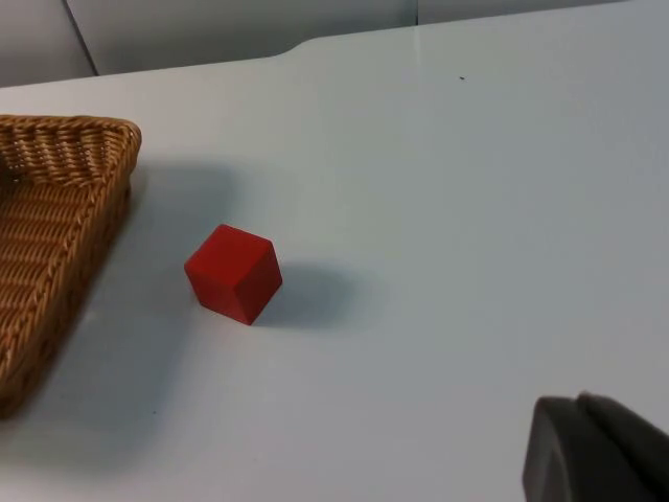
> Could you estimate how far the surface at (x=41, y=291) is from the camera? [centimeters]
Roughly 45.5 cm from the viewpoint.
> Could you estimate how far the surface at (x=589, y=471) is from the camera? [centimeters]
Roughly 9.1 cm from the viewpoint.
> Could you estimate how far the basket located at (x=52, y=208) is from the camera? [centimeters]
Roughly 59.3 cm from the viewpoint.
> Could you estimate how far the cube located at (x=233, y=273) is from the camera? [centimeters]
Roughly 46.8 cm from the viewpoint.
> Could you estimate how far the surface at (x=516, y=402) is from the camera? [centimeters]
Roughly 43.3 cm from the viewpoint.
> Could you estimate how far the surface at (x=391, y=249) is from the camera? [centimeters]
Roughly 53.2 cm from the viewpoint.
